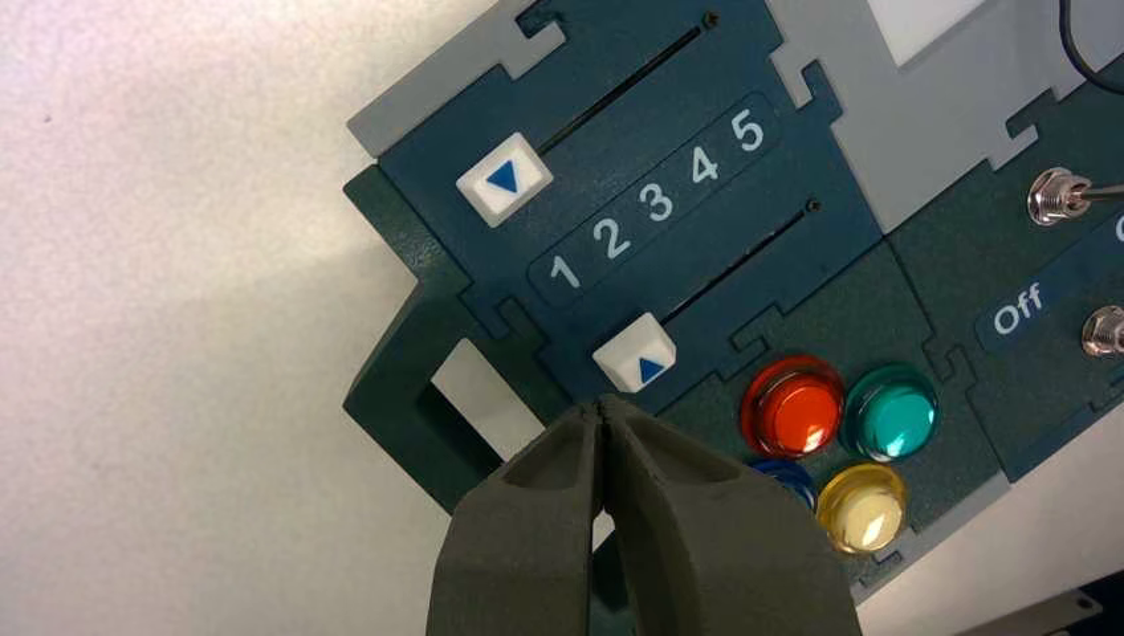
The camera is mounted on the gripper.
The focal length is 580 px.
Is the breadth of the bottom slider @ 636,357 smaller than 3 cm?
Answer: Yep.
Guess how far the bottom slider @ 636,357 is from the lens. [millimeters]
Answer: 146 mm.
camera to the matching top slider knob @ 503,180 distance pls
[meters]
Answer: 0.125 m.
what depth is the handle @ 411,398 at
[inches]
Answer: 5.9 in.
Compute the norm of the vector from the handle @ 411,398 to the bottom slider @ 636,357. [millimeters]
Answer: 59 mm.
